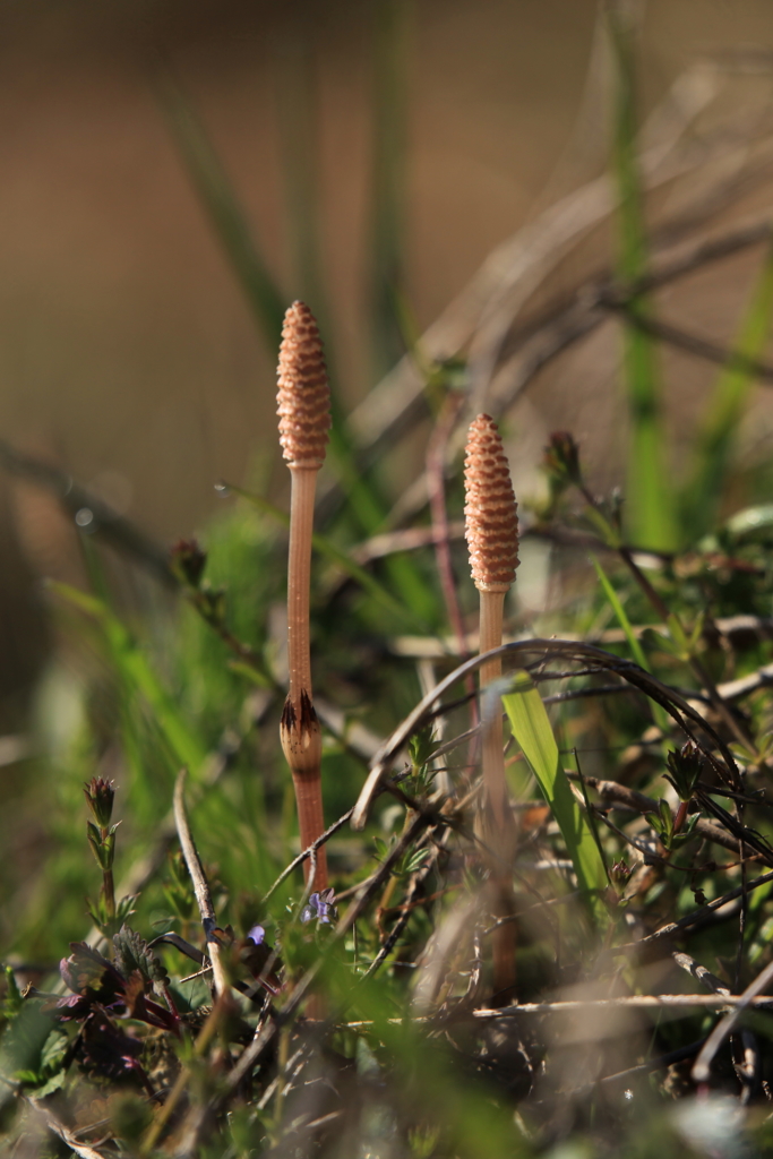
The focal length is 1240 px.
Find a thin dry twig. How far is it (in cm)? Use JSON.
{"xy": [198, 886], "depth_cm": 19.4}
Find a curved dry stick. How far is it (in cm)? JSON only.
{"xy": [542, 649], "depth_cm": 17.9}
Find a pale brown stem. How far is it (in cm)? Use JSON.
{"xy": [299, 676], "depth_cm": 18.3}
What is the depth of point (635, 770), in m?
0.237
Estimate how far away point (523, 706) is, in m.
0.183
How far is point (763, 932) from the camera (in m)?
0.202
